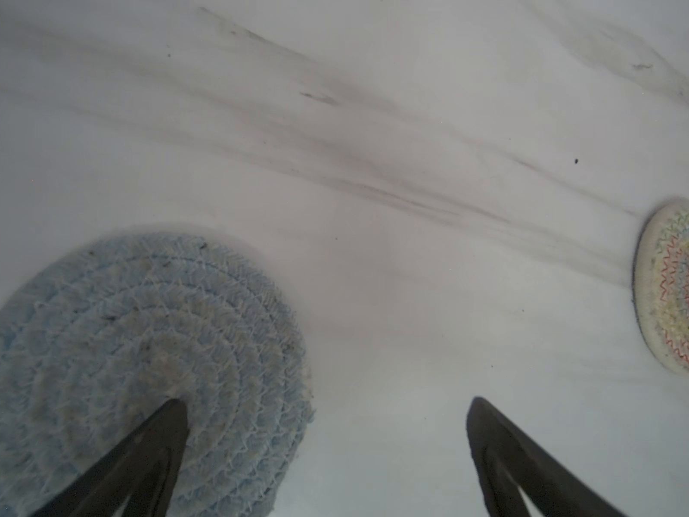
### How much farther off is the spot at (432, 489) than the spot at (227, 143)?
1.2 in

### How much farther off is the spot at (546, 382) than the grey knitted coaster seen at (132, 341)?
2.7 in

### Distance of the grey knitted coaster seen at (132, 341) relative to the spot at (314, 387)?
2.7 in

